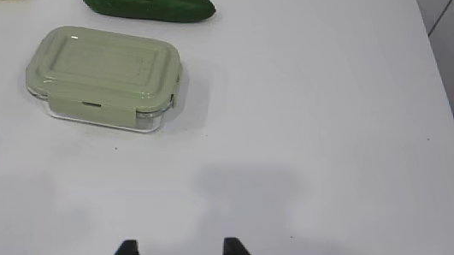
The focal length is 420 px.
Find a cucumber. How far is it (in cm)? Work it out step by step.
Pixel: (177, 6)
Edge pixels: (88, 5), (213, 5)
Size in the image = 213 - 88 = 125 px
Actual size: about 16.3 cm
Distance = focal length * actual size / size in the image = 420 * 16.3 / 125 = 54.8 cm
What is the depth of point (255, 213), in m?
0.399
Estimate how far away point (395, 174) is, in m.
0.436
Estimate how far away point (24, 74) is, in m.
0.488
